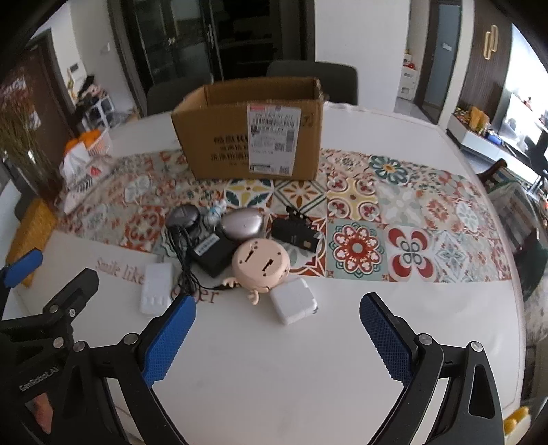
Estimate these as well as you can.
Between the white multi-port charger at pixel 156,287 and the white table at pixel 274,369, the lens is nearest to the white table.
Looking at the open cardboard box at pixel 253,136 and the white square charger at pixel 294,304, the one further back is the open cardboard box.
Depth comparison of point 345,226 and the peach round toy at pixel 260,263: the farther is point 345,226.
